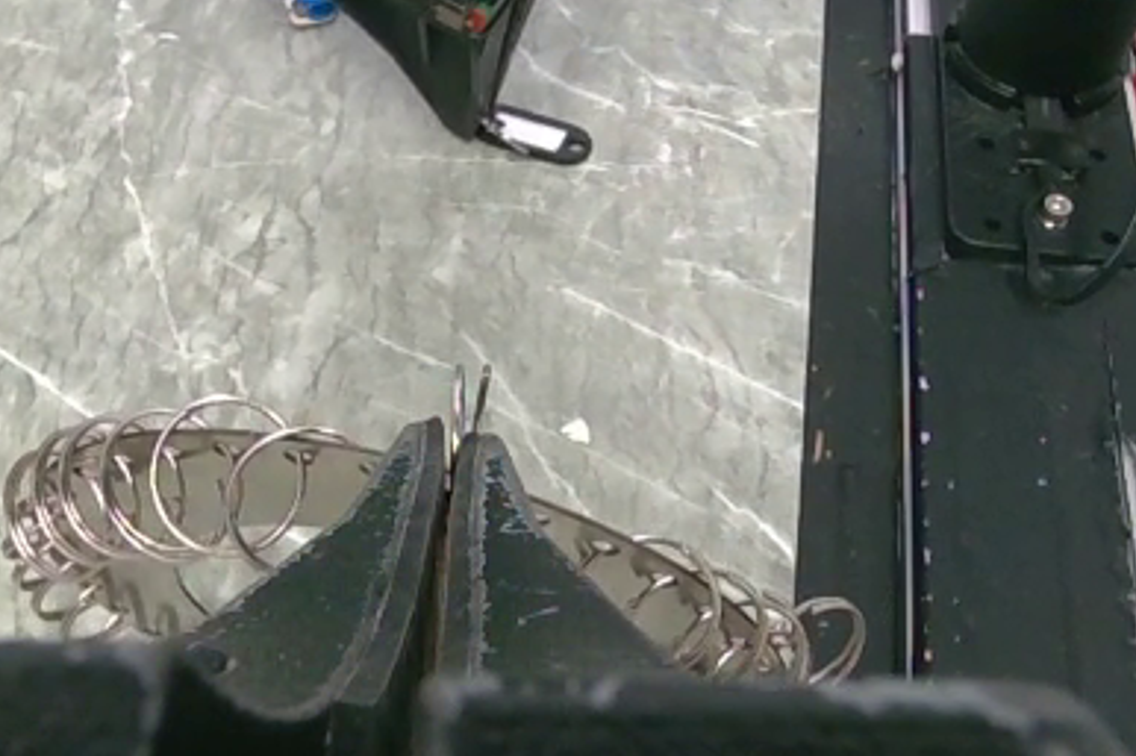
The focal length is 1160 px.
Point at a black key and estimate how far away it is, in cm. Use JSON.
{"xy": [540, 142], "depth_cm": 44.8}
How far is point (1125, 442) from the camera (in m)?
0.36
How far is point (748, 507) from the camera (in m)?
0.36
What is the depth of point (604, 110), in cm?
46.3
